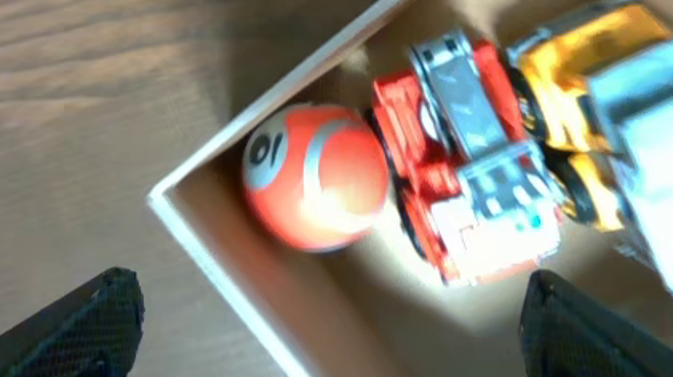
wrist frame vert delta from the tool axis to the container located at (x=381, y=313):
13.0 centimetres down
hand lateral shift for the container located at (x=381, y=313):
2.9 centimetres to the right
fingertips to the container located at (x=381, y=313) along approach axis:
11.7 centimetres
